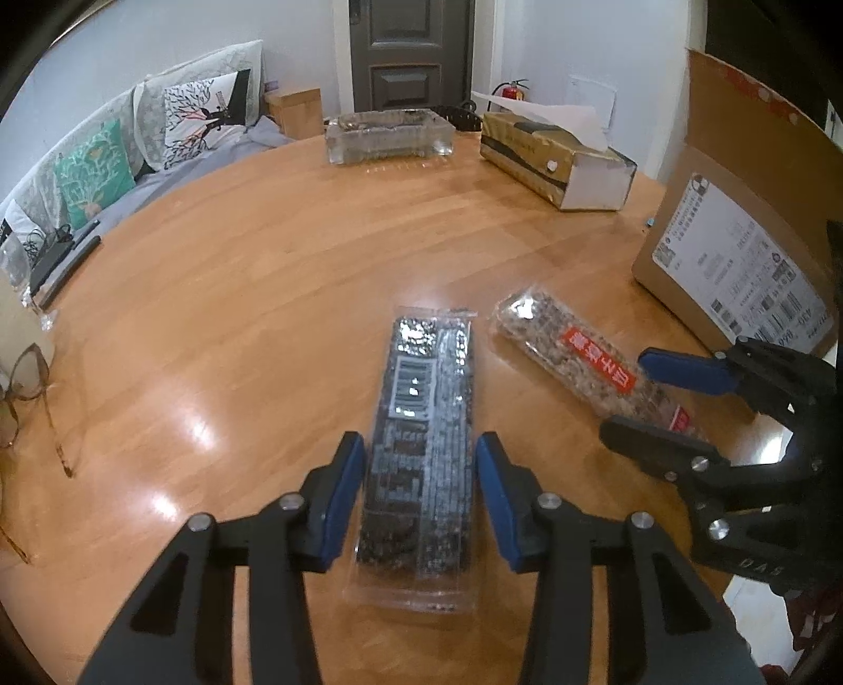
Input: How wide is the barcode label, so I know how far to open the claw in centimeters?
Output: About 1.7 centimeters.
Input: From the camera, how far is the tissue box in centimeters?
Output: About 22.7 centimeters.
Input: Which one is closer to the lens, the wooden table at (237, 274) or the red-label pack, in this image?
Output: The red-label pack.
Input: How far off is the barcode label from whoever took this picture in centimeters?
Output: About 13.7 centimeters.
